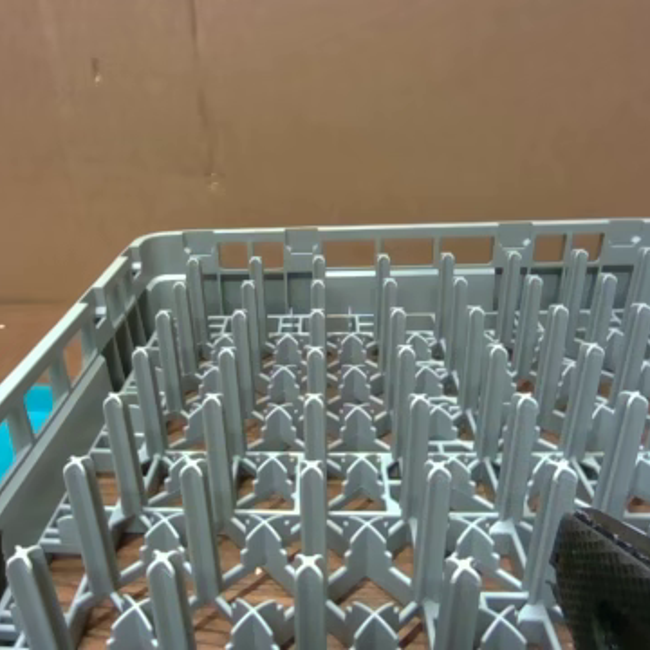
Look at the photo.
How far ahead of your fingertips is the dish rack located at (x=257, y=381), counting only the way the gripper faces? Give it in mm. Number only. 335
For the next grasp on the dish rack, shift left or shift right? left
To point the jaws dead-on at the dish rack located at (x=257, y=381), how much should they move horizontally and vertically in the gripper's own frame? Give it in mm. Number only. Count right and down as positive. -19, 167
